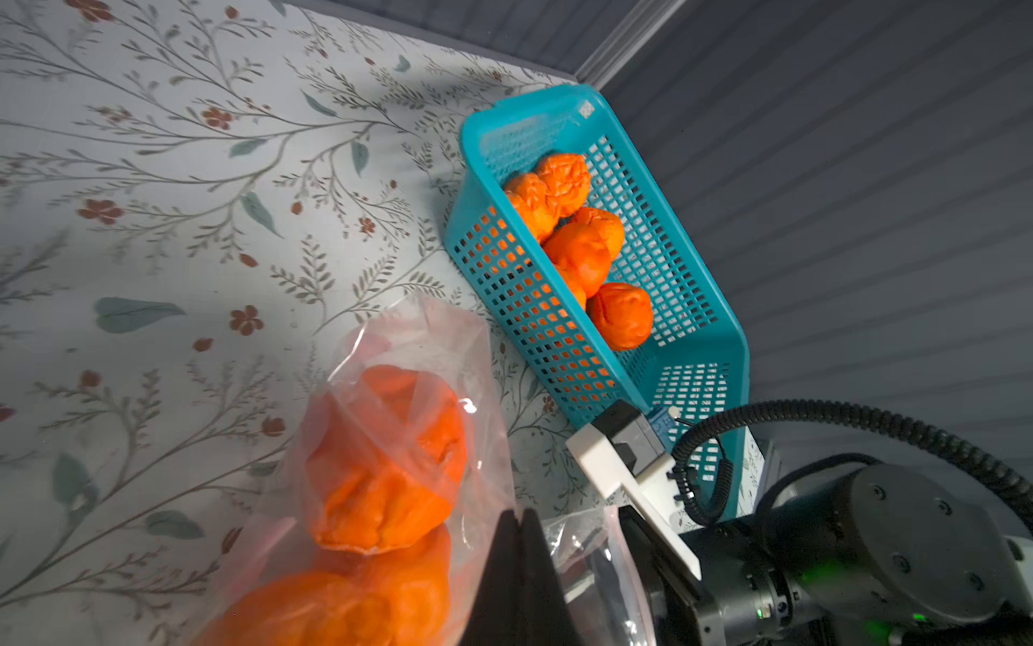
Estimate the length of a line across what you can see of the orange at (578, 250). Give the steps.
Physical size ≈ 6.4 cm
Edges: (558, 230), (606, 277)
Size in the image = √((606 − 558)² + (277 − 230)²) = 67 px
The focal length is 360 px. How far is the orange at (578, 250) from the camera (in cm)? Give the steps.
Depth = focal length × physical size ÷ size in the image = 360 × 6.4 ÷ 67 = 34.4 cm
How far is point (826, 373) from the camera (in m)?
0.60
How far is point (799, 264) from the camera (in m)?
0.58
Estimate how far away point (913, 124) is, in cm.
46.5
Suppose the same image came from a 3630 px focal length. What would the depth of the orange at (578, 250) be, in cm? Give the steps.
Depth = focal length × physical size ÷ size in the image = 3630 × 6.4 ÷ 67 = 346.7 cm
